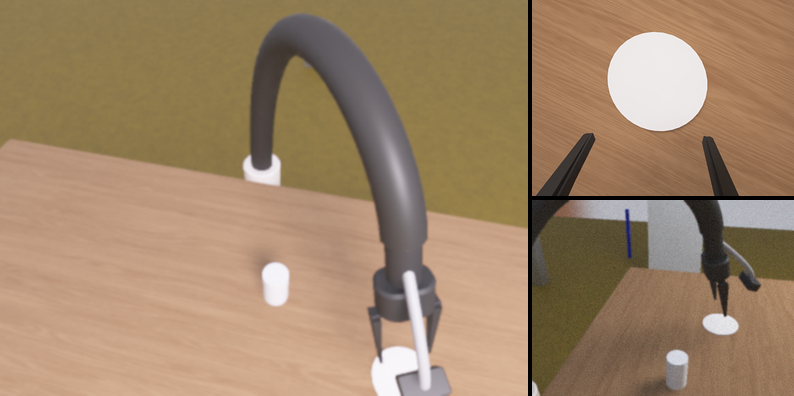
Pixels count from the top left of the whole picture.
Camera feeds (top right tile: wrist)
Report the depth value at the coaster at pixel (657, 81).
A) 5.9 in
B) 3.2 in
A)
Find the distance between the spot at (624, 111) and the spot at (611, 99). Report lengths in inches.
0.8 in
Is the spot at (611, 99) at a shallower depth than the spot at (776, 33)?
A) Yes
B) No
B)
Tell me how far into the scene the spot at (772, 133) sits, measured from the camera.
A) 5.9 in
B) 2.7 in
A)
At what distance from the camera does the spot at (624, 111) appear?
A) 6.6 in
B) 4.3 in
A)
